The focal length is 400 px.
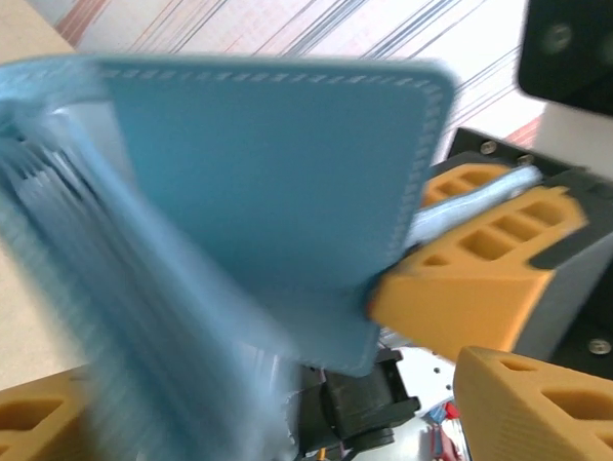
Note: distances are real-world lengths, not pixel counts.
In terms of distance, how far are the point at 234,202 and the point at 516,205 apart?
0.09 meters

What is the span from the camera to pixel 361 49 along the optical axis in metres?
0.54

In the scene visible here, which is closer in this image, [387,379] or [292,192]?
[292,192]

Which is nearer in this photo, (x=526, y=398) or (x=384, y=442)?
(x=526, y=398)

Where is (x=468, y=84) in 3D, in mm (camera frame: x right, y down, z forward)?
(226, -203, 556)

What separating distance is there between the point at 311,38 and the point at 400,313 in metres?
0.52

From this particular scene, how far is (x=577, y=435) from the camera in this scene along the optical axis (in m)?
0.06

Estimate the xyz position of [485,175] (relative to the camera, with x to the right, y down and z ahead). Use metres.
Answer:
(0.059, -0.018, 0.133)

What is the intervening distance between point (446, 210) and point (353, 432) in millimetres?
324

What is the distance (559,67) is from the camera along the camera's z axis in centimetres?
13.3

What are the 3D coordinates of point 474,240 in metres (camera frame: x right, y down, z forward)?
(0.045, 0.003, 0.109)

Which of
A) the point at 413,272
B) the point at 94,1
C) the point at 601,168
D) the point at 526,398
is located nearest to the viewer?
the point at 526,398

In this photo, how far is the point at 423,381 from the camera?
0.39 meters

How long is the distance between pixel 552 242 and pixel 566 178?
0.04 metres

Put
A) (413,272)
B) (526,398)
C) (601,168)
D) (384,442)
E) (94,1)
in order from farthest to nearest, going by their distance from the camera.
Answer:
(94,1), (384,442), (601,168), (413,272), (526,398)

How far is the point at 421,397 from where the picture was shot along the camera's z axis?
38.5 cm

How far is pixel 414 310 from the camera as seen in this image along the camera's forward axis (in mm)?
100

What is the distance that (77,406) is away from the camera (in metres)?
0.07

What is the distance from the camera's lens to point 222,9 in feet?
1.72

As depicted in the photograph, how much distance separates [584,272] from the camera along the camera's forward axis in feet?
0.36

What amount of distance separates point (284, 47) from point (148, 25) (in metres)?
0.19

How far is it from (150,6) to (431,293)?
1.923ft

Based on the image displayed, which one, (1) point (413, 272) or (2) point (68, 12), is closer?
(1) point (413, 272)
